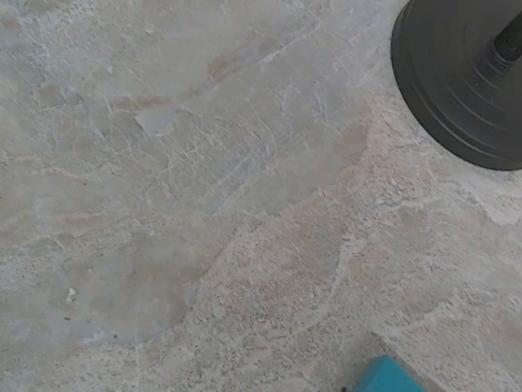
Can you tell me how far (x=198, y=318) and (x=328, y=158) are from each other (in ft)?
0.296

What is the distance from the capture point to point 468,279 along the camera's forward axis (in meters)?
0.244

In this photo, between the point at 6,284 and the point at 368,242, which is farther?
the point at 368,242

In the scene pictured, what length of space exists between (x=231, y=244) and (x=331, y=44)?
0.372 ft

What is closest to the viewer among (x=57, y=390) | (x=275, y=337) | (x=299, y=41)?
(x=57, y=390)

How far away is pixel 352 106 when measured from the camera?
0.856ft

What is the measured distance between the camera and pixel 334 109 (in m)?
0.258

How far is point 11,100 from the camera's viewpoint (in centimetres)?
22.6

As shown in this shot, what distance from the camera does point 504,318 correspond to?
241 mm

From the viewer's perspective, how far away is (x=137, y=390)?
7.89 inches

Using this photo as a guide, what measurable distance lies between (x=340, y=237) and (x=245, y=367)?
0.219ft

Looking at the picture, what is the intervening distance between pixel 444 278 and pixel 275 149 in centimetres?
9.7

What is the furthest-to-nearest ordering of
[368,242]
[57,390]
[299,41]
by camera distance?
[299,41] > [368,242] > [57,390]

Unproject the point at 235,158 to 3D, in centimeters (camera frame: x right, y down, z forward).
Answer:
(-1.0, -1.6, 23.8)

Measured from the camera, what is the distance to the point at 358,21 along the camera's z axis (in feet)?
0.916

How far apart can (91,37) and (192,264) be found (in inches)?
4.14

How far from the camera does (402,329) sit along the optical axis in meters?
0.228

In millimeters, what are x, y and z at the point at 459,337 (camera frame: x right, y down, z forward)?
(90, 60, 233)

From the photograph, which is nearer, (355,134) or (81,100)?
(81,100)

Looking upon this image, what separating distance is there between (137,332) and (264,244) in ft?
0.195

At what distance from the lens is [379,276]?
0.768 feet

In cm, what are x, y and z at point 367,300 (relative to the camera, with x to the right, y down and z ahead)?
(4.8, 4.3, 22.9)

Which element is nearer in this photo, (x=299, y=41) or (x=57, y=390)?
(x=57, y=390)
